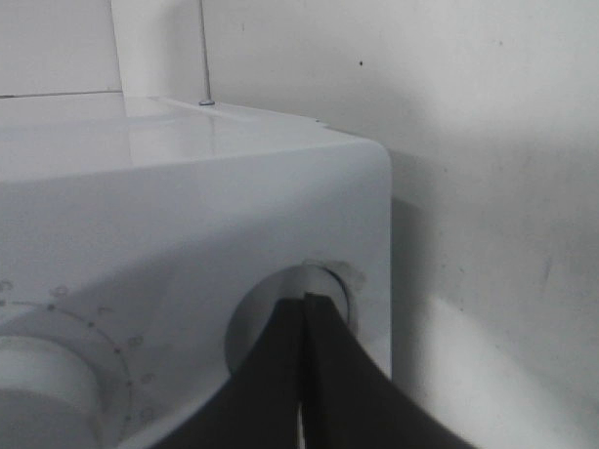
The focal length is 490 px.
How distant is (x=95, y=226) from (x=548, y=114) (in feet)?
0.31

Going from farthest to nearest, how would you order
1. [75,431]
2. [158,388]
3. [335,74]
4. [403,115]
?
[335,74], [403,115], [158,388], [75,431]

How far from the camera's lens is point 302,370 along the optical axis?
0.333ft

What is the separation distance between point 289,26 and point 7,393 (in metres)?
0.18

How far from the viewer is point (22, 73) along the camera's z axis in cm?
78.6

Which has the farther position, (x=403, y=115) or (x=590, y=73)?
(x=403, y=115)

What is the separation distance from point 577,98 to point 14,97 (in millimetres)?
884

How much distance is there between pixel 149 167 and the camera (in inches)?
3.96

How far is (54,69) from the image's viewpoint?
0.80 metres

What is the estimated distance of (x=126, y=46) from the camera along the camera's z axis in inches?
29.45

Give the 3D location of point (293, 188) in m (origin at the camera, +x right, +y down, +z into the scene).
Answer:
(-0.001, -0.008, 0.114)

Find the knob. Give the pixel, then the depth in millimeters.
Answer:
(249, 325), 117 millimeters

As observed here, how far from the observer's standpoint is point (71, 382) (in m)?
0.09

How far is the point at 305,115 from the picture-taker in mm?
208

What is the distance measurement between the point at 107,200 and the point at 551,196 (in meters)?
0.09

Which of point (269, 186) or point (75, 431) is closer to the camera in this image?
point (75, 431)

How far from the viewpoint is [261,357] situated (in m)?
0.09

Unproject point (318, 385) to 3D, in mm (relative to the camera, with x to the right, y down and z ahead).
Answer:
(3, 27, 84)
